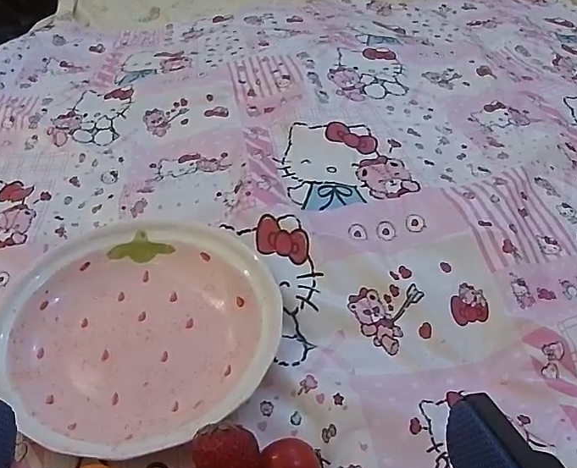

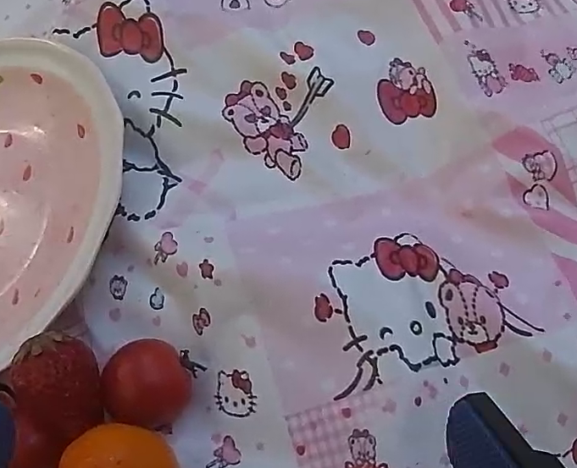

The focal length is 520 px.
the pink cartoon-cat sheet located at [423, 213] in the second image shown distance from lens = 20cm
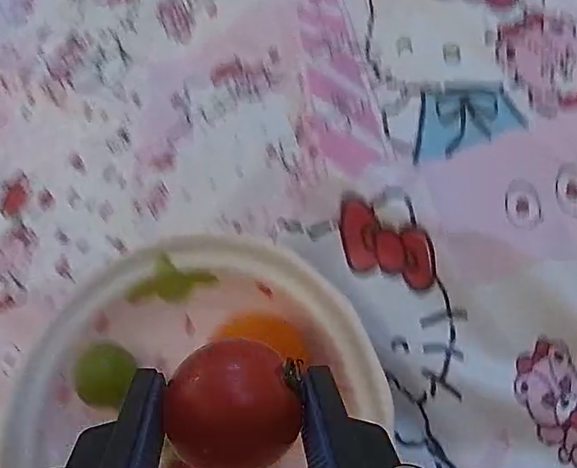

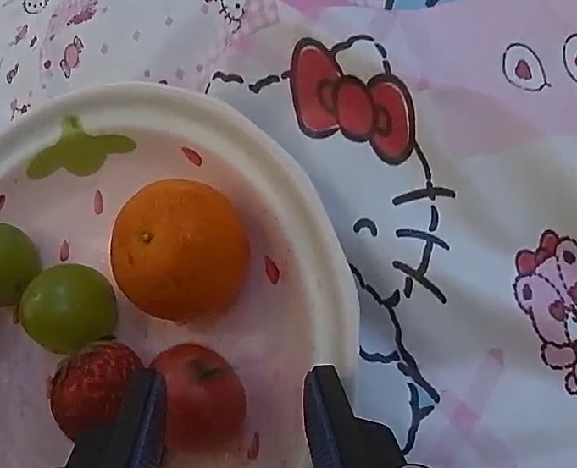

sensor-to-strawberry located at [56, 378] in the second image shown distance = 16cm
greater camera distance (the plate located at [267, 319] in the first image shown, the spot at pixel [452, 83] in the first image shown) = The spot at pixel [452, 83] in the first image shown
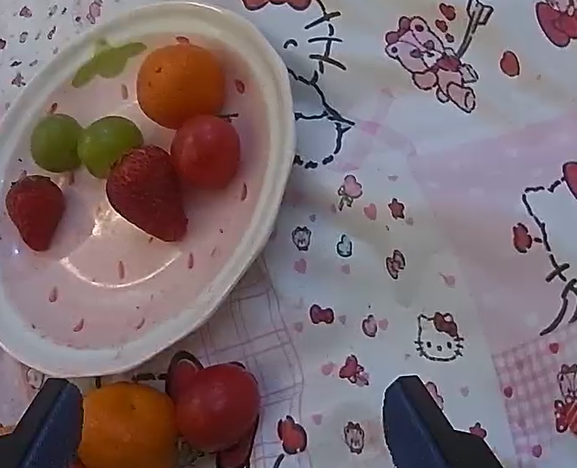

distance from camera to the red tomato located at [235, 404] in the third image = 10cm
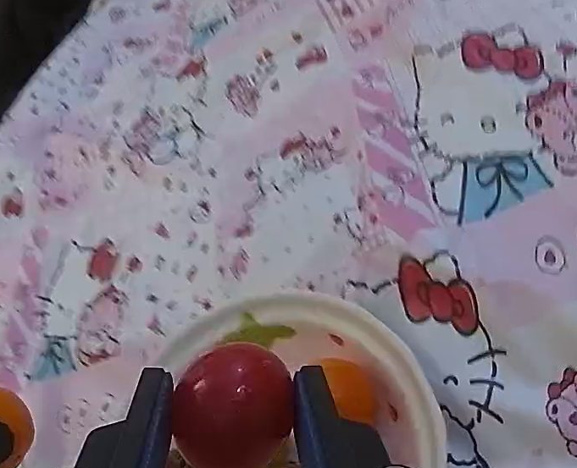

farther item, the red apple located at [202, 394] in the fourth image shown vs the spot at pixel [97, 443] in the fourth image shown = The red apple located at [202, 394] in the fourth image shown
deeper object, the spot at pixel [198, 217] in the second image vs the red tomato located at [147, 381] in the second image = The spot at pixel [198, 217] in the second image
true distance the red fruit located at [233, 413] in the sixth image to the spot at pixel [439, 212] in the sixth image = 17cm
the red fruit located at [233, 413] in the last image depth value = 12cm
